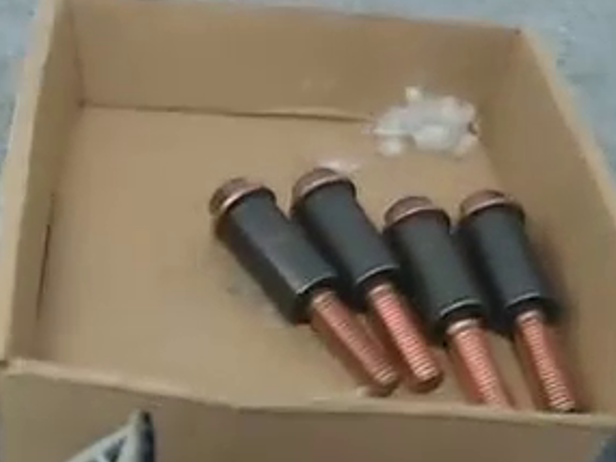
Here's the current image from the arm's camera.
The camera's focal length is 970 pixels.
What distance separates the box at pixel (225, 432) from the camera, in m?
about 0.196 m

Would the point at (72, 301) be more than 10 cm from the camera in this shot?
yes

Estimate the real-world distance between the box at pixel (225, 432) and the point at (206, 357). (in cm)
about 5.1 cm

